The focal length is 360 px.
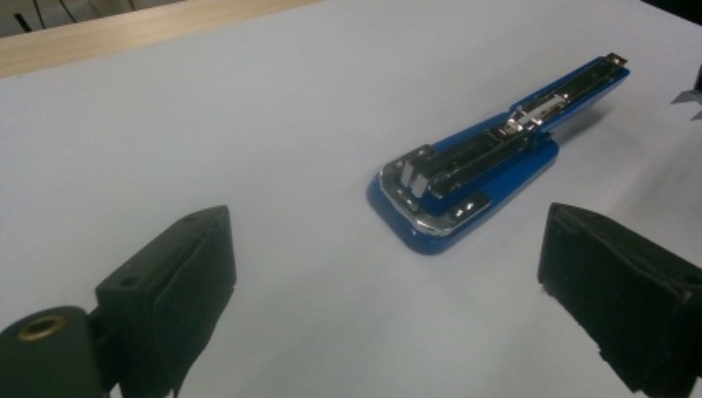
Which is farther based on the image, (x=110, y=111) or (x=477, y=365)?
(x=110, y=111)

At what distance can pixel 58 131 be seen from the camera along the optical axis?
220mm

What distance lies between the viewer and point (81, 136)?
0.722 ft

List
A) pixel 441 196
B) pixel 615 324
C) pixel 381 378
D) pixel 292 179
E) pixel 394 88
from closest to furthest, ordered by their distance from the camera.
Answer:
pixel 615 324
pixel 381 378
pixel 441 196
pixel 292 179
pixel 394 88

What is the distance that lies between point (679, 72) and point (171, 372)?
0.465m

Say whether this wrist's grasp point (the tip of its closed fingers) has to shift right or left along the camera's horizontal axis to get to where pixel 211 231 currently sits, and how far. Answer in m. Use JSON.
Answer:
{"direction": "left", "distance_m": 0.041}

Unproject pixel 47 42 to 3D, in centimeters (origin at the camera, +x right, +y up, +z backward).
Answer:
(-25.8, 13.3, -30.3)

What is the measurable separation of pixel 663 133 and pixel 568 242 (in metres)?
0.284

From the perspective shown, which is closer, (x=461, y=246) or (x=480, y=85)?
(x=461, y=246)

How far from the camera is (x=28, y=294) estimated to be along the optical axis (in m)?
0.161

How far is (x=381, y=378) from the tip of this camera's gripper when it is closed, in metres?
0.080

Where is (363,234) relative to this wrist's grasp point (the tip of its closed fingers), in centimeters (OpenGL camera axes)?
(-0.3, -1.2, -8.3)

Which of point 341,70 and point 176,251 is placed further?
point 341,70

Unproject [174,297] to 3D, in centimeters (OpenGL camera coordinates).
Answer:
(-3.3, -1.8, -6.7)

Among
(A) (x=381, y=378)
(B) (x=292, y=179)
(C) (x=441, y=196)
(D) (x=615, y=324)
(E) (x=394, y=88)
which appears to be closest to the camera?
(D) (x=615, y=324)

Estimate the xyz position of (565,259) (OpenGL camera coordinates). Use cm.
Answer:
(4.9, -1.4, -8.2)

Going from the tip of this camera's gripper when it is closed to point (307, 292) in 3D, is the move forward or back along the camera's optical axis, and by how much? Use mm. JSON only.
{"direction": "forward", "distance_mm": 61}

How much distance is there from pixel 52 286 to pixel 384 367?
0.512ft

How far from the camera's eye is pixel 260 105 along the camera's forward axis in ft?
0.830

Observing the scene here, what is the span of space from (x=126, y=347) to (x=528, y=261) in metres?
0.191

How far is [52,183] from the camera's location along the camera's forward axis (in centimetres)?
19.7

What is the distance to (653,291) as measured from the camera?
0.205ft

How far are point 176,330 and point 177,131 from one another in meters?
0.193

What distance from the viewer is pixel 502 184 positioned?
0.213 m

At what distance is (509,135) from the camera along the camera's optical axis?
21.4 centimetres

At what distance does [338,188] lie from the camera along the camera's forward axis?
21.5 centimetres

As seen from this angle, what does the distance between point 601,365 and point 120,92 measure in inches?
12.80
